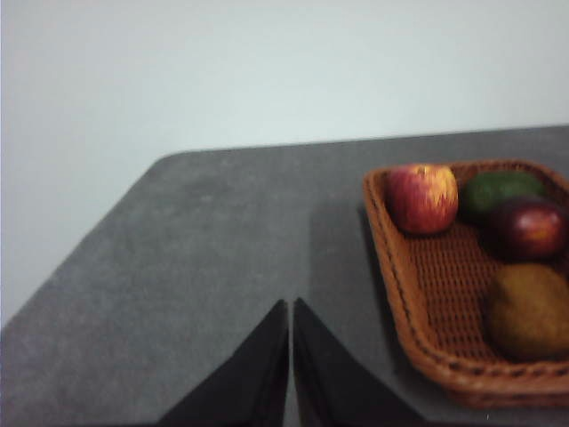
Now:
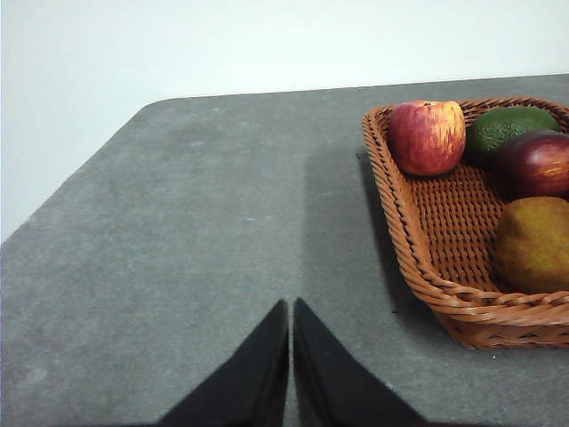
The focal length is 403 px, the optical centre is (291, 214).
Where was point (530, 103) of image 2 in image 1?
[518, 165]
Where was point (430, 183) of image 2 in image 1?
[427, 241]
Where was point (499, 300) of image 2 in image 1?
[486, 370]
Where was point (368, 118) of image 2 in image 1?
[367, 180]
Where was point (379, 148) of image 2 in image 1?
[377, 211]
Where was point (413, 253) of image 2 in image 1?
[409, 322]
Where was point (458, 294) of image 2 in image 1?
[450, 365]
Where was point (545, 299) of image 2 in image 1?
[529, 369]
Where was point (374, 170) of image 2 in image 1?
[373, 234]
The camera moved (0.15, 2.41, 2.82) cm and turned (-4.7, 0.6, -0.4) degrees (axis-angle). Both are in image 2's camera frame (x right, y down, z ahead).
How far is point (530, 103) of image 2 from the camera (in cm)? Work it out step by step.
Same point in image 1: (518, 165)
Lens distortion: small
With the camera's turn undone = (518, 165) rotated by (4.7, -0.6, 0.4) degrees = (516, 133)
Disparity in y = 133 − 103 = 30 px
Pixels from centre = 133 − 214 = -81 px
Depth = (focal length × move down − pixels from centre × move ahead) ÷ disparity = (403 × 2.41 − (-81) × 2.82) ÷ 30 = (971.23 − (-228.42)) ÷ 30 = 1199.65 ÷ 30 = 40.0 cm
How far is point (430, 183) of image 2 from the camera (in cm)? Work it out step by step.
Same point in image 1: (427, 241)
Lens distortion: small
With the camera's turn undone = (427, 241) rotated by (4.7, -0.6, 0.4) degrees = (422, 209)
Disparity in y = 209 − 183 = 26 px
Pixels from centre = 209 − 214 = -5 px
Depth = (focal length × move down − pixels from centre × move ahead) ÷ disparity = (403 × 2.41 − (-5) × 2.82) ÷ 26 = (971.23 − (-14.1)) ÷ 26 = 985.33 ÷ 26 = 37.9 cm
